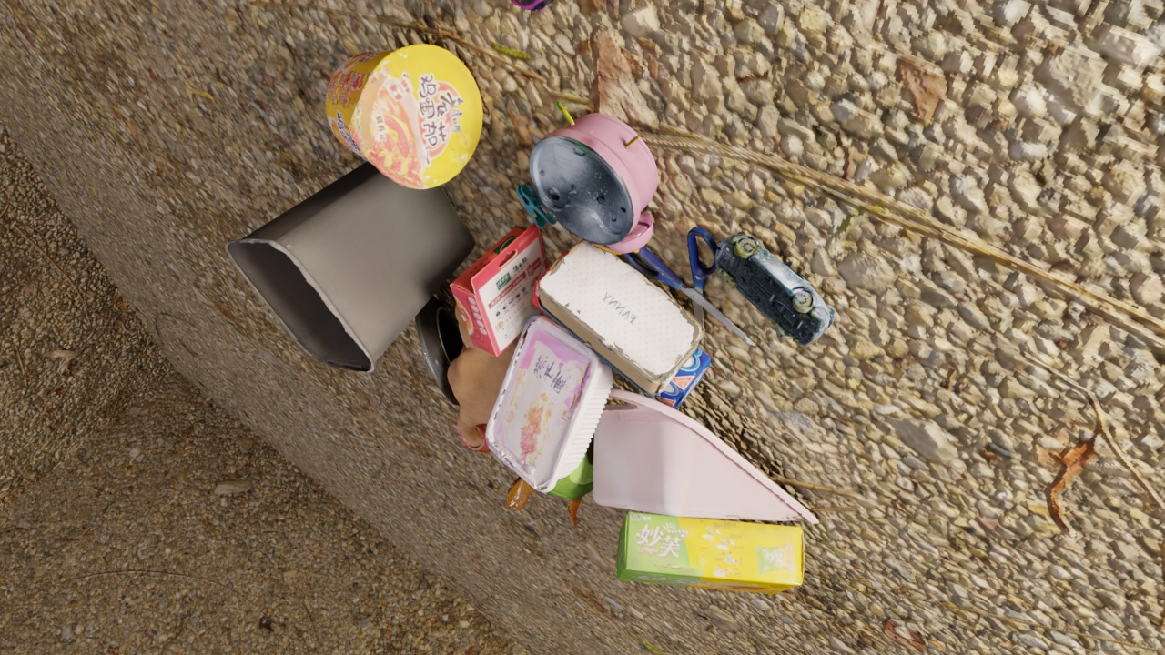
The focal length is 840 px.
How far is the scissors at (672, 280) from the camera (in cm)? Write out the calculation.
Opposite edges: (622, 254), (755, 345)
Real span parallel to the image plane ≈ 16.0 cm
Apparent span = √((755 - 622)² + (345 - 254)²) = 161 px
Distance = focal length · real span / apparent span = 840 · 16.0 / 161 = 83.5 cm
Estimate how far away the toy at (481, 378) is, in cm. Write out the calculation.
Opposite edges: (457, 305), (488, 451)
Real span parallel to the image plane ≈ 19.5 cm
Apparent span = √((488 - 457)² + (451 - 305)²) = 149 px
Distance = focal length · real span / apparent span = 840 · 19.5 / 149 = 109.9 cm
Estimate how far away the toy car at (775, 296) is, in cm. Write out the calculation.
Opposite edges: (722, 241), (822, 334)
Real span parallel to the image plane ≈ 12.1 cm
Apparent span = √((822 - 722)² + (334 - 241)²) = 137 px
Distance = focal length · real span / apparent span = 840 · 12.1 / 137 = 74.2 cm
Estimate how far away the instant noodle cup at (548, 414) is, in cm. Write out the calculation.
Opposite edges: (576, 337), (520, 477)
Real span parallel to the image plane ≈ 17.2 cm
Apparent span = √((576 - 520)² + (477 - 337)²) = 151 px
Distance = focal length · real span / apparent span = 840 · 17.2 / 151 = 95.7 cm
